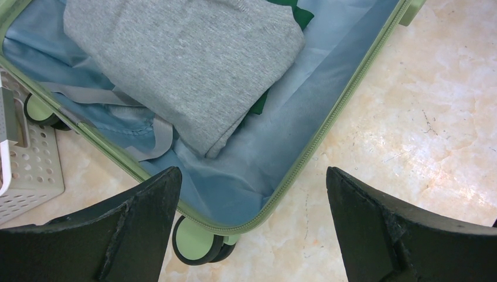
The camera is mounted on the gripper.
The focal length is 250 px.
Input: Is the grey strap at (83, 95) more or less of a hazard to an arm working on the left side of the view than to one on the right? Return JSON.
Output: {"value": "more"}
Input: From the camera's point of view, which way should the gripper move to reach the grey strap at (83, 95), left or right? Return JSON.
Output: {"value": "left"}
